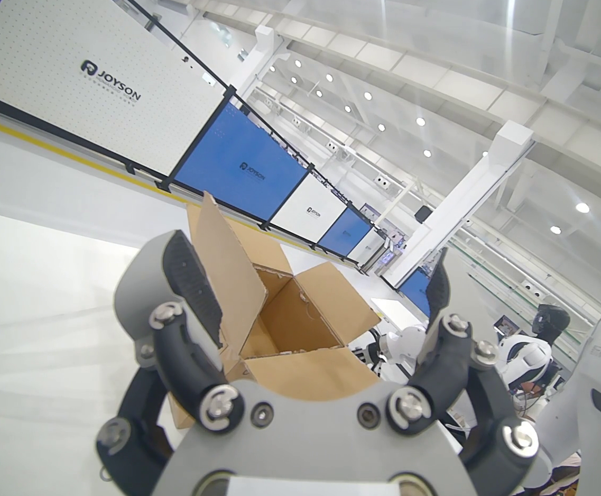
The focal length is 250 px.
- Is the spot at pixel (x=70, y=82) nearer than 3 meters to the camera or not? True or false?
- True
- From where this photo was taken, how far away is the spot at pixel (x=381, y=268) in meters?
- 8.10 meters
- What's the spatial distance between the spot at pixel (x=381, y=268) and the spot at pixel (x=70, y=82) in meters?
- 7.92 meters
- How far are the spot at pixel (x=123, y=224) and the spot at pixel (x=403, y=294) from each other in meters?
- 8.06 meters
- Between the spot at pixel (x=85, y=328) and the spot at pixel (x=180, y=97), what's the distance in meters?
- 2.32 meters
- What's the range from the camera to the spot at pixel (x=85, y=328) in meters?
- 0.40 meters
